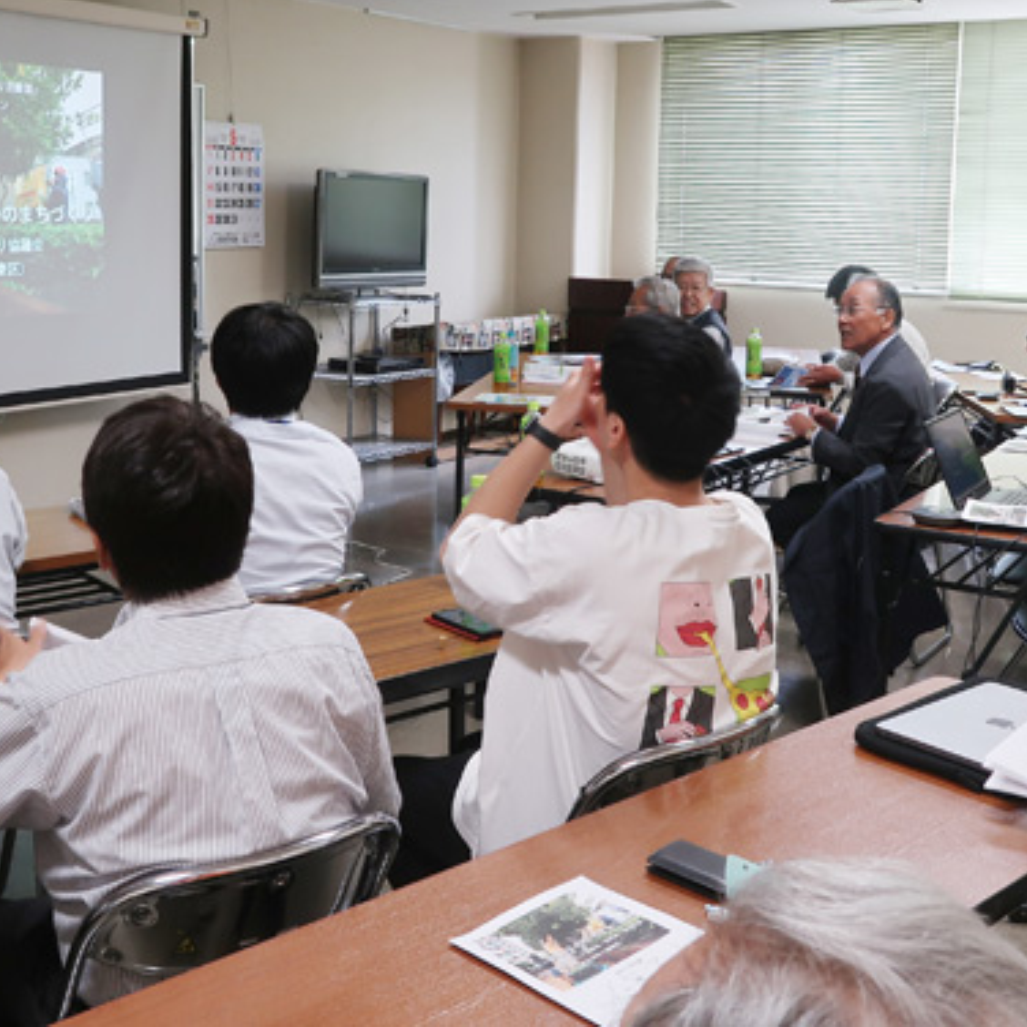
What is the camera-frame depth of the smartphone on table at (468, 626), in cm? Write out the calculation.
Edges: (433, 612), (499, 637)
Actual size parallel to the image plane ≈ 13.6 cm
Size in the image = sqrt((499 - 433)^2 + (637 - 612)^2) = 71 px
Focal length ≈ 1290 px
Distance from the camera = focal length * actual size / size in the image = 1290 * 13.6 / 71 = 247.1 cm
